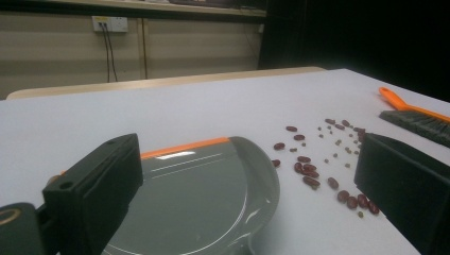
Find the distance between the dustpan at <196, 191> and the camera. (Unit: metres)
0.211 metres

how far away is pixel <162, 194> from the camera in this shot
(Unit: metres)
0.203 metres

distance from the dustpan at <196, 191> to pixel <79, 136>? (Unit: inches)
6.4 inches

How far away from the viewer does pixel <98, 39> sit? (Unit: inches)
48.4 inches

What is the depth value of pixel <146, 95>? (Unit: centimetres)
38.5 centimetres

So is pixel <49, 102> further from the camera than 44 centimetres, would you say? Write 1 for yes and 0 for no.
0

